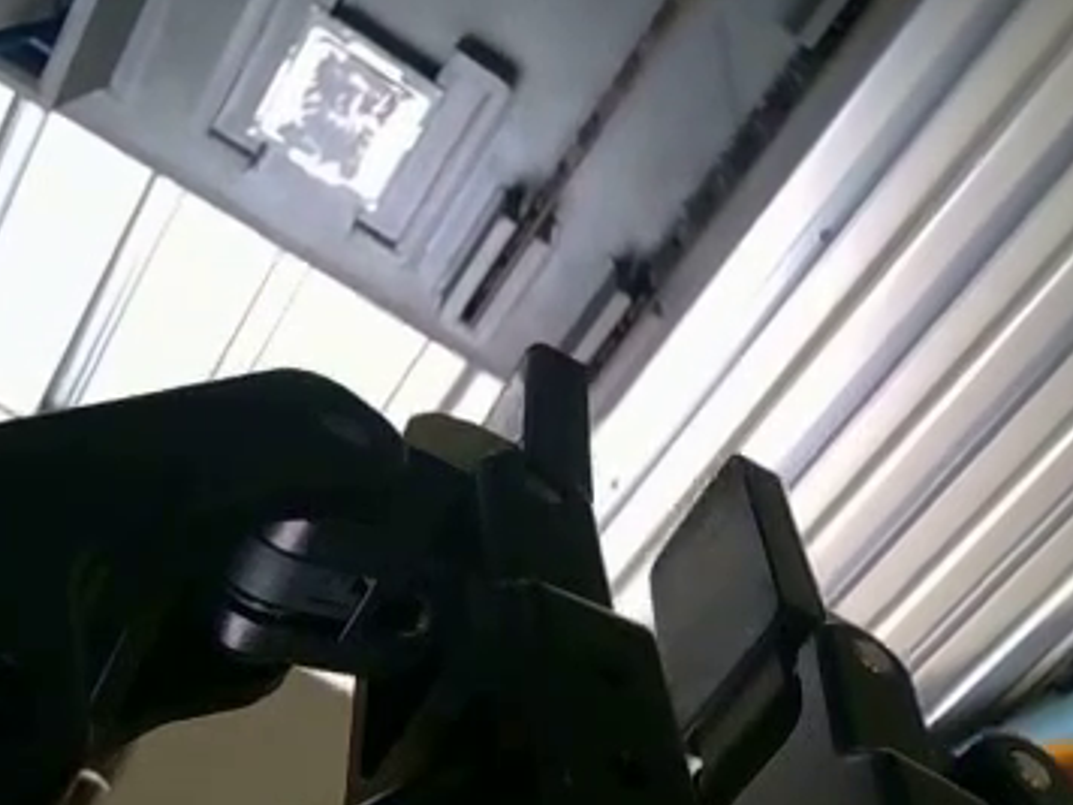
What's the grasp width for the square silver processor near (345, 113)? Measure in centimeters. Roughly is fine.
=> It's about 4 cm across.
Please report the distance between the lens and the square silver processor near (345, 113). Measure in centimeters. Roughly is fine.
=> 30 cm or so.
